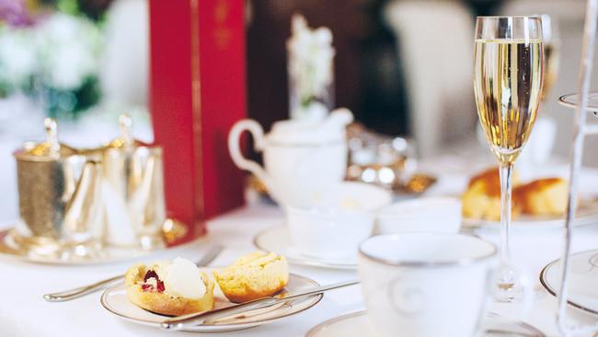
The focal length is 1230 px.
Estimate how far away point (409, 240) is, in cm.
88.0
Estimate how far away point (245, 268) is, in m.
0.949
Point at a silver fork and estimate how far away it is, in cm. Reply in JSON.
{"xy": [111, 280], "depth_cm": 102.2}
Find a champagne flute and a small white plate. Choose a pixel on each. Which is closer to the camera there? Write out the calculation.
Champagne flute: at (507, 108), depth ~ 99.9 cm
Small white plate: at (224, 324), depth ~ 88.8 cm
Depths: 88.8 < 99.9
Closer: small white plate
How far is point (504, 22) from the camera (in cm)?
98.6
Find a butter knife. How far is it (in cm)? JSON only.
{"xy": [245, 307], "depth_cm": 90.2}
